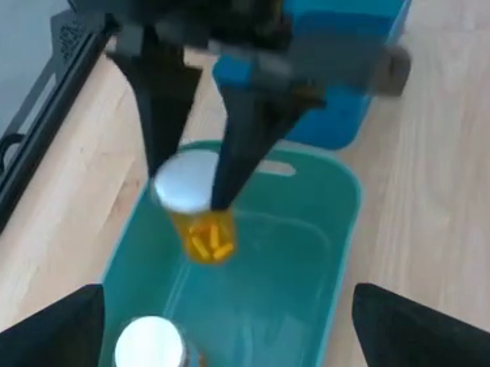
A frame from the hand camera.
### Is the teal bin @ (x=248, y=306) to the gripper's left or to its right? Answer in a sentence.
I'd say right.

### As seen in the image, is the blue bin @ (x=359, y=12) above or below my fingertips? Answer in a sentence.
In the image, the blue bin @ (x=359, y=12) is above the fingertips.

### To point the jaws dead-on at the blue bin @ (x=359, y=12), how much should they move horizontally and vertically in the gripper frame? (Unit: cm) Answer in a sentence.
Jog 15.6 cm right and 11.8 cm up.

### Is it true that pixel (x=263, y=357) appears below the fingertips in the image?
Yes.

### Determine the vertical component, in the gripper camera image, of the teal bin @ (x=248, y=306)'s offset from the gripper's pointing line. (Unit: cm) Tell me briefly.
Should be 10.9 cm down.

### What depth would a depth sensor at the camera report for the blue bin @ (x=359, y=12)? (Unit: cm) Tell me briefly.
42.2 cm from the camera.

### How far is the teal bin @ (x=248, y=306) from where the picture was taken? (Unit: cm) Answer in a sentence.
The camera is 32.3 cm from the teal bin @ (x=248, y=306).

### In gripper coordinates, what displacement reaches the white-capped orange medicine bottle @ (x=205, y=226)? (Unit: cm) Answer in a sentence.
Using the gripper's own axes, the move from the fingertips to the white-capped orange medicine bottle @ (x=205, y=226) is 0.3 cm left, 2.6 cm down and 13.6 cm forward.

